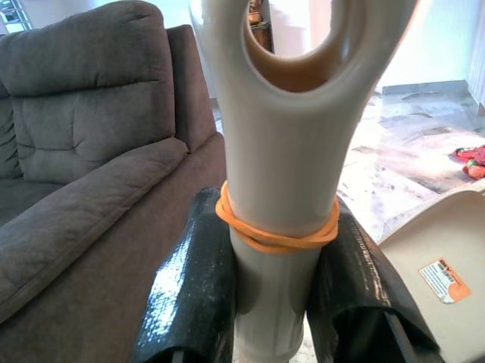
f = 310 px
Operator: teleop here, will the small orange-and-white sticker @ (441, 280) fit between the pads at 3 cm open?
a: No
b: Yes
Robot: a
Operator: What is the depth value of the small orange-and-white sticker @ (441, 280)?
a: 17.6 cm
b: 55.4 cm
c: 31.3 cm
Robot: b
